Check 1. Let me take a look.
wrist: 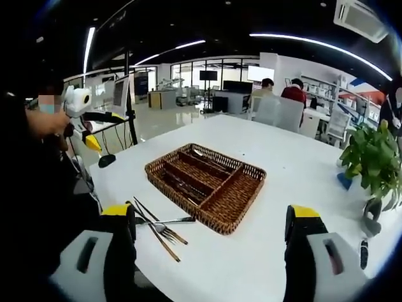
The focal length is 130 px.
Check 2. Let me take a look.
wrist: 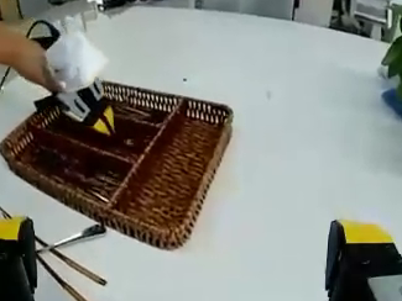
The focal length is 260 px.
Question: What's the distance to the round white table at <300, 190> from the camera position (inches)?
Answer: about 15.7 inches

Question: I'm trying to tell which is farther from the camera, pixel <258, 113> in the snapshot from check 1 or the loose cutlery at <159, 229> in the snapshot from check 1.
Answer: pixel <258, 113> in the snapshot from check 1

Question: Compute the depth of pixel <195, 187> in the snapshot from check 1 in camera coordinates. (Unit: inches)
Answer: about 16.3 inches

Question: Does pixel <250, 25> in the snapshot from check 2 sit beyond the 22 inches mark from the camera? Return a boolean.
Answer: true

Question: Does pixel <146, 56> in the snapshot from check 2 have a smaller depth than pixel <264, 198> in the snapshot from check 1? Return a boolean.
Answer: false

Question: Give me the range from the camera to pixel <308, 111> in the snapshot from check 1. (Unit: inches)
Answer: about 87.9 inches

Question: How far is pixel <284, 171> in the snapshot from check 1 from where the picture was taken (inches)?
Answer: about 19.7 inches

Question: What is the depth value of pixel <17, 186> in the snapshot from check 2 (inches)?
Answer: about 14.4 inches

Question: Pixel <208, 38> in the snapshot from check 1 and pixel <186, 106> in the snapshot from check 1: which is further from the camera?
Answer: pixel <186, 106> in the snapshot from check 1

